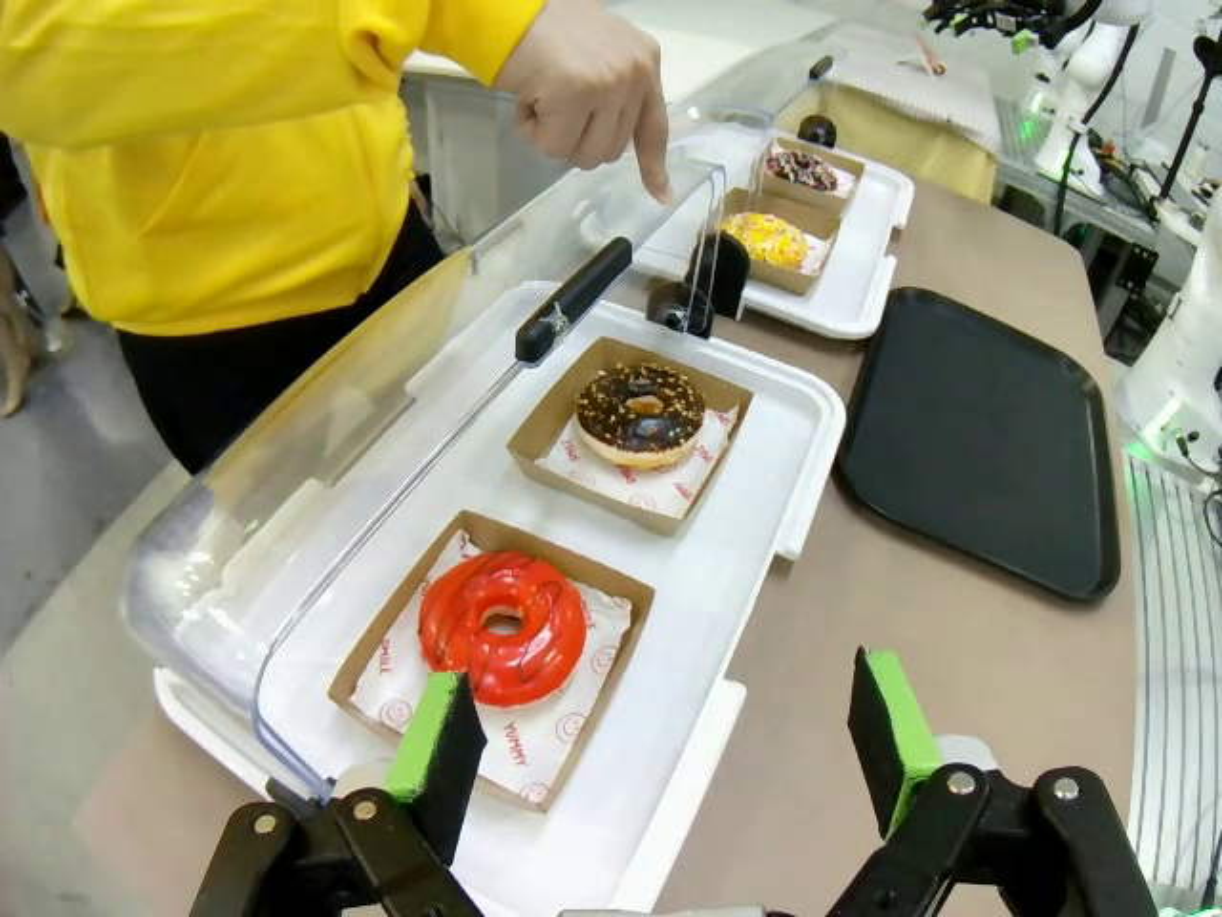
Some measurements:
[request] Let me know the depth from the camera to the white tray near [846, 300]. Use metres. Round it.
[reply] approximately 0.66 m
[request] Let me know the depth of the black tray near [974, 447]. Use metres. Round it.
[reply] approximately 0.54 m
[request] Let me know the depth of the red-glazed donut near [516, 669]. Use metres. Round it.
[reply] approximately 0.34 m
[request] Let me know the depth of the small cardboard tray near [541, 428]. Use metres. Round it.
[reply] approximately 0.48 m
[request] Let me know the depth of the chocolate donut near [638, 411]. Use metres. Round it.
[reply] approximately 0.49 m
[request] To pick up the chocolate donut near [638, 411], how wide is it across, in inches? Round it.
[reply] approximately 4 in
